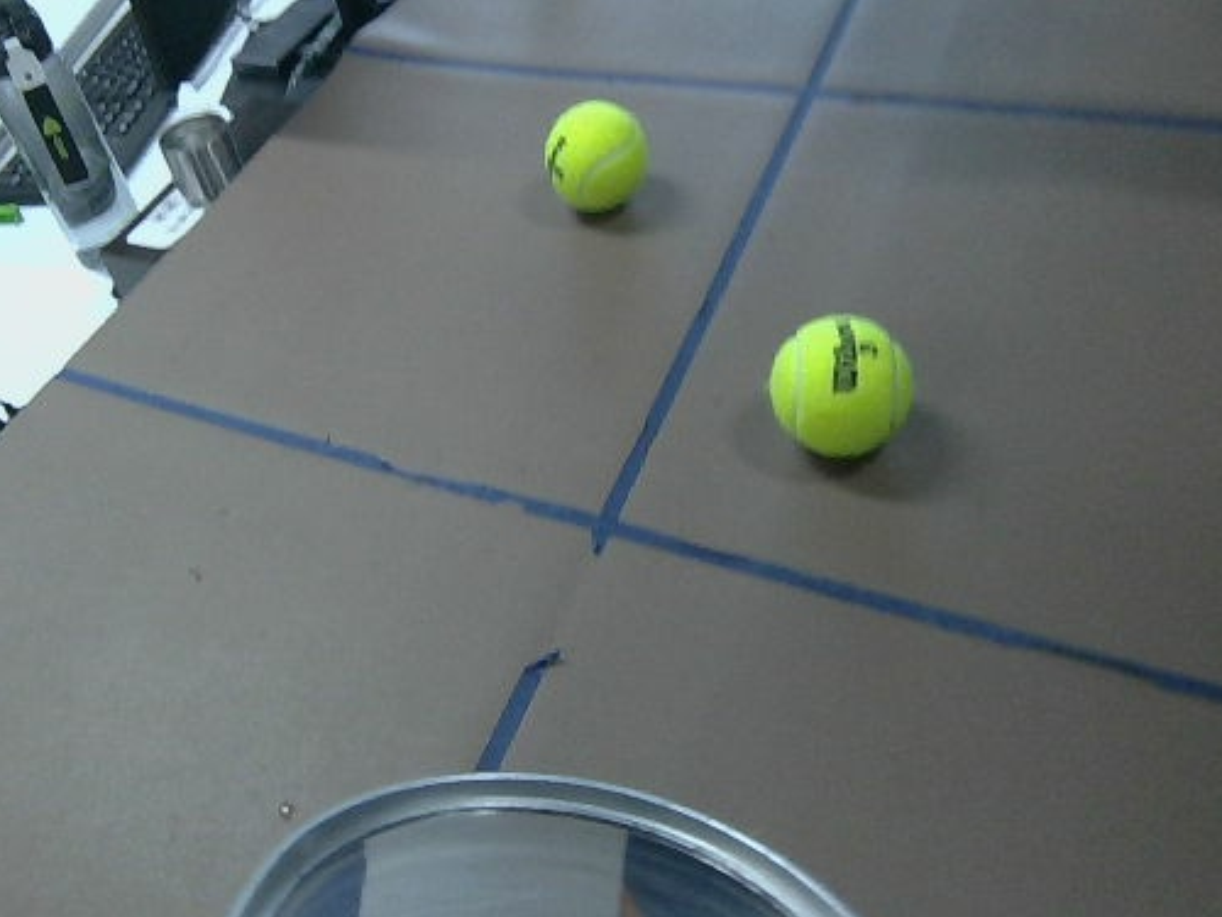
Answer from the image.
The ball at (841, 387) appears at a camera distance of 54.7 cm.
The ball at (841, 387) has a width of 6.7 cm.
